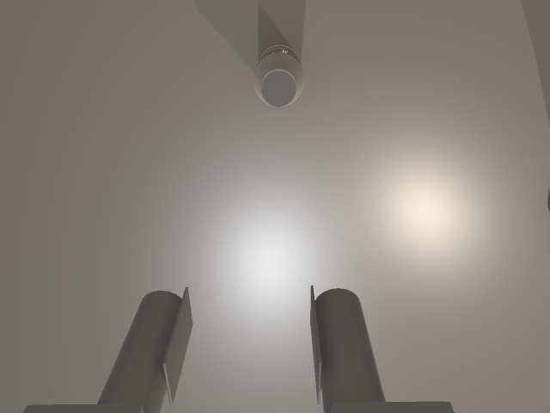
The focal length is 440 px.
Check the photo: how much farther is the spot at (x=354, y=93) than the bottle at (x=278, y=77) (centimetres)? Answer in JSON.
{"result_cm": 13.5}
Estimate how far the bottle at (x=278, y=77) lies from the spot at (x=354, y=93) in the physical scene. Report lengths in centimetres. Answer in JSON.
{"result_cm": 16.2}
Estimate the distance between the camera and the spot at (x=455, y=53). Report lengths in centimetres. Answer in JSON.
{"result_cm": 49.0}
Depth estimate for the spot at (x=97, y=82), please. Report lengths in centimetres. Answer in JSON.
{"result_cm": 50.8}
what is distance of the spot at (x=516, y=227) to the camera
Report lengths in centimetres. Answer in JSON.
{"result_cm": 57.9}
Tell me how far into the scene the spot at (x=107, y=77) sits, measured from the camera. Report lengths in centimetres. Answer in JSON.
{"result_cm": 50.5}
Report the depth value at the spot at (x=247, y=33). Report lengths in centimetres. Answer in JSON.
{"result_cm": 48.3}
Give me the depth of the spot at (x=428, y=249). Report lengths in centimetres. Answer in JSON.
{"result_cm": 59.5}
